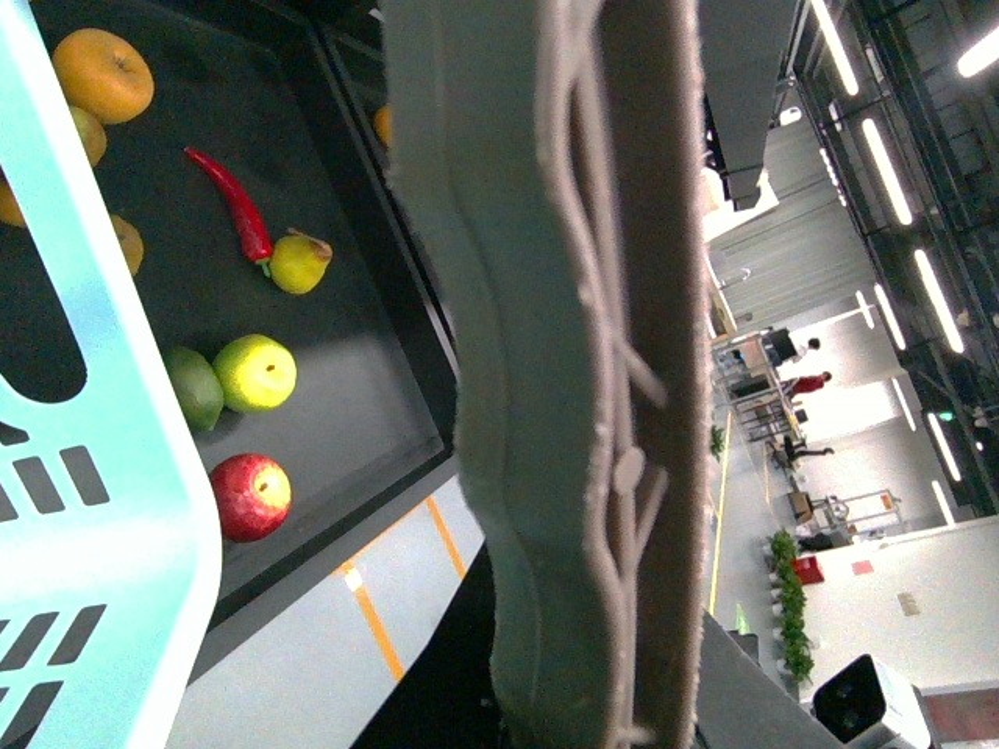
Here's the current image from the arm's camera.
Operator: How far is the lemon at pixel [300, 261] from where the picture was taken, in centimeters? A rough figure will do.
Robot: 72 cm, roughly.
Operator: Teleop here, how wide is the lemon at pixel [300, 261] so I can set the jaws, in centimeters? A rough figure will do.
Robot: Probably around 6 cm.
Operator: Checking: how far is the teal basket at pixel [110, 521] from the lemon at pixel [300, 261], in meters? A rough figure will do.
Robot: My estimate is 0.55 m.
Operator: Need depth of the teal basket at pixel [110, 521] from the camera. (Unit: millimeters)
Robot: The depth is 211 mm.
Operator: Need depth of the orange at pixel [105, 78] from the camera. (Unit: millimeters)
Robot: That's 561 mm.
